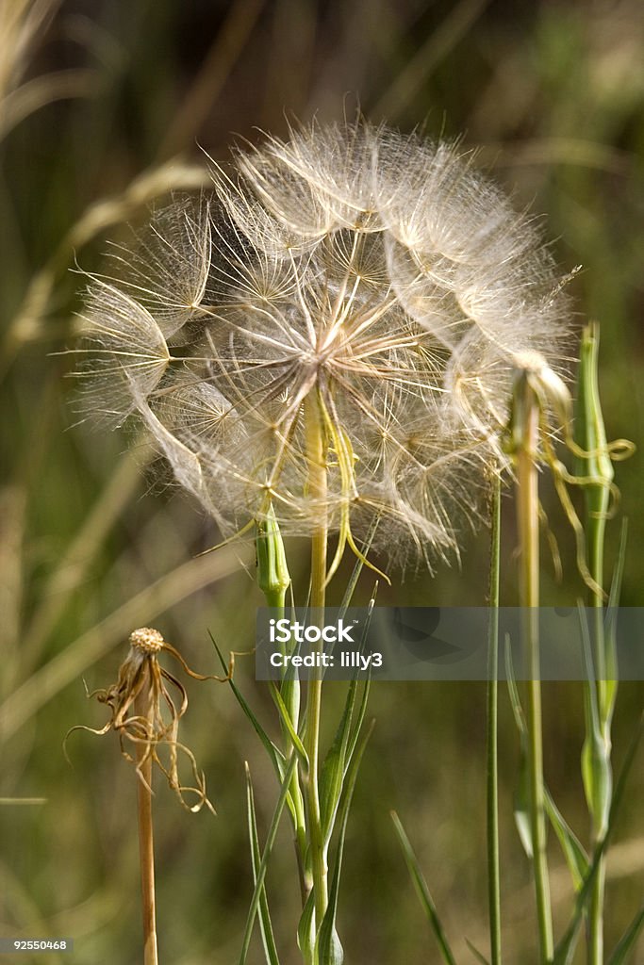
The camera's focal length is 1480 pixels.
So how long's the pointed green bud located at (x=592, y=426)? 1.3 inches
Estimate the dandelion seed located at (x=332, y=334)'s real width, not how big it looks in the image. 3.5 inches
